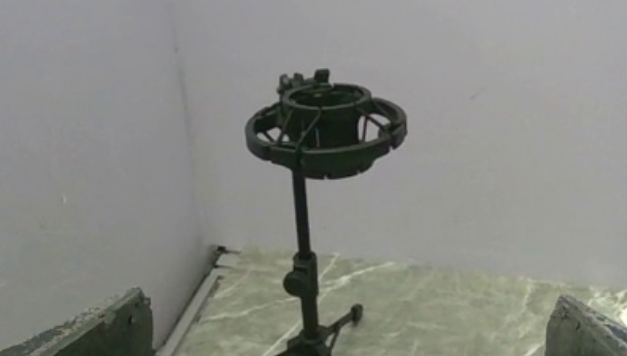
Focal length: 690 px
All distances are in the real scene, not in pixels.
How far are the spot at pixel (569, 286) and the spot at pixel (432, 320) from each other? 6.7 in.
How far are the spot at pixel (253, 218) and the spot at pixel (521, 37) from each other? 14.8 in.
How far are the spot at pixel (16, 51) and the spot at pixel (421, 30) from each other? 14.1 in.
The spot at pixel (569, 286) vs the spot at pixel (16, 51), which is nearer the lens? The spot at pixel (16, 51).
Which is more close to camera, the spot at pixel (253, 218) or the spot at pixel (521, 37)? The spot at pixel (521, 37).
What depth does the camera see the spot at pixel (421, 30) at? 26.4 in.
